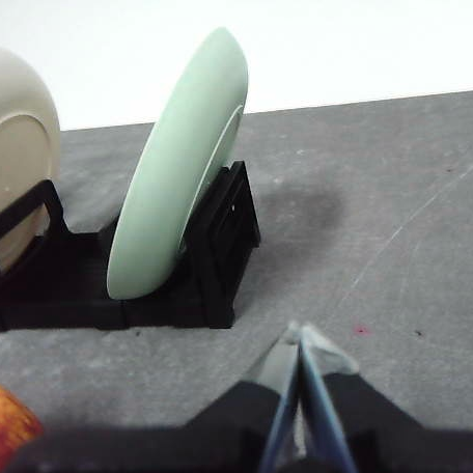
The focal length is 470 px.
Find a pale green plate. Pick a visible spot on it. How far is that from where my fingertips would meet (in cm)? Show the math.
Where the fingertips would meet: at (300, 337), depth ≈ 13.4 cm
Pale green plate: at (172, 166), depth ≈ 24.3 cm
Ahead = object depth − fingertip depth = 24.3 − 13.4 = 10.9 cm
Right of the fingertips ≈ -6.6 cm
Down from the fingertips ≈ -6.8 cm
Straight-line distance = √(ahead² + right² + down²) = √(10.9² + (-6.6)² + (-6.8)²) = 14.4 cm
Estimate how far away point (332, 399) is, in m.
0.089
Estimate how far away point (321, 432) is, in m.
0.095
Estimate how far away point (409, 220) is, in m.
0.419
